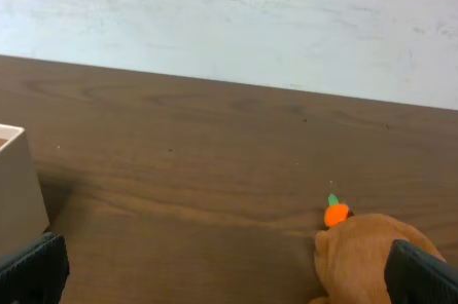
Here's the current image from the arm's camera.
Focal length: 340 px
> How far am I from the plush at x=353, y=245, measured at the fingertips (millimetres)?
about 159 millimetres
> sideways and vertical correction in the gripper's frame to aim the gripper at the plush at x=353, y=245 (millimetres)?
right: 88 millimetres, then down: 84 millimetres
